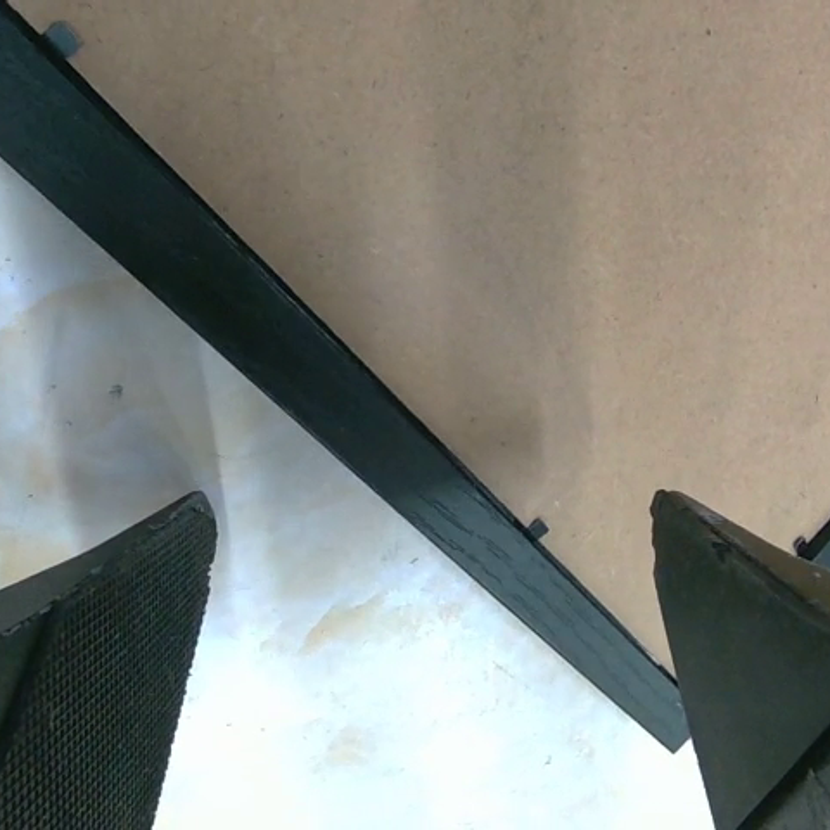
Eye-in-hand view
Operator: Exercise: find the lateral displacement from the fingertips to the cardboard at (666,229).
(A) 55 millimetres to the right
(B) 55 millimetres to the left
Robot: A
Operator: remaining end effector advance to the cardboard?
(A) 255 millimetres
(B) 34 millimetres
(C) 67 millimetres
(D) 130 millimetres
Robot: C
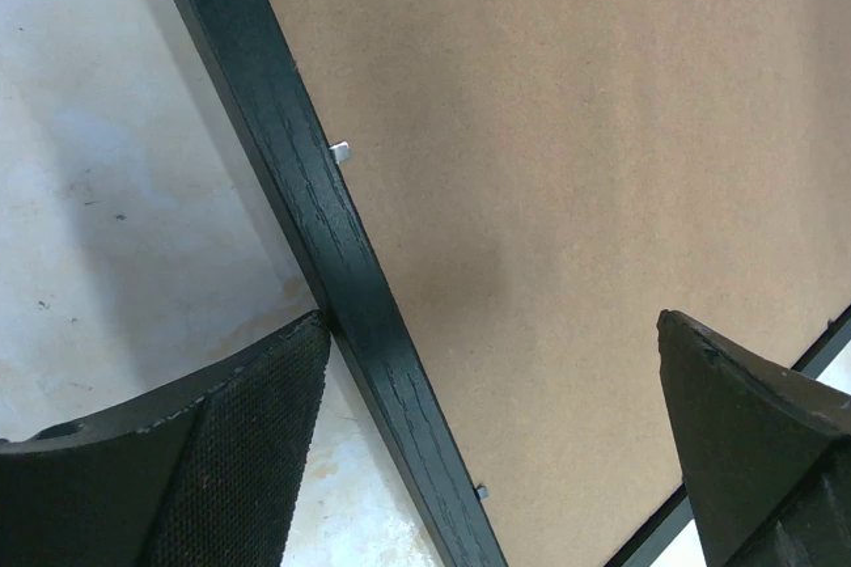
Operator: Exercise: find the lateral displacement from the fingertips to the cardboard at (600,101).
(A) 37 millimetres to the right
(B) 37 millimetres to the left
Robot: A
Operator: remaining end effector advance to the cardboard?
(A) 49 millimetres
(B) 84 millimetres
(C) 28 millimetres
Robot: B
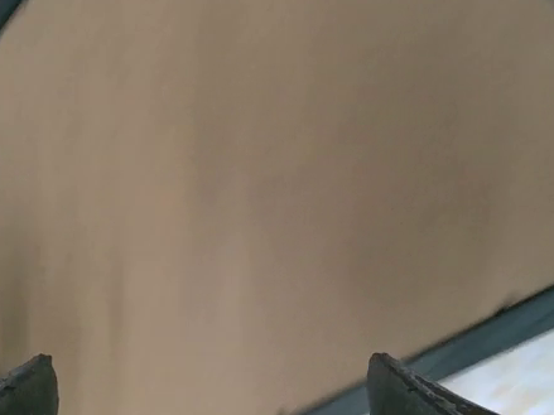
Operator: Exercise: find the lateral displacement from the fingertips to the cardboard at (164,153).
(A) 32 millimetres to the left
(B) 32 millimetres to the right
Robot: A
Operator: remaining end effector advance to the cardboard?
(A) 116 millimetres
(B) 72 millimetres
(C) 187 millimetres
Robot: C
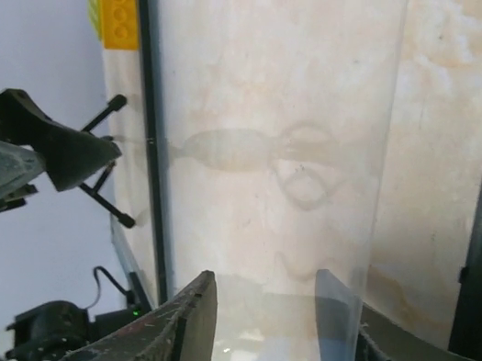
Operator: Exercise: find the lateral displacement from the fingertips to the small yellow gridded block.
(A) 150 millimetres to the right
(B) 150 millimetres to the left
Robot: B
Operator: remaining end effector advance to the small yellow gridded block?
(A) 548 millimetres
(B) 305 millimetres
Robot: B
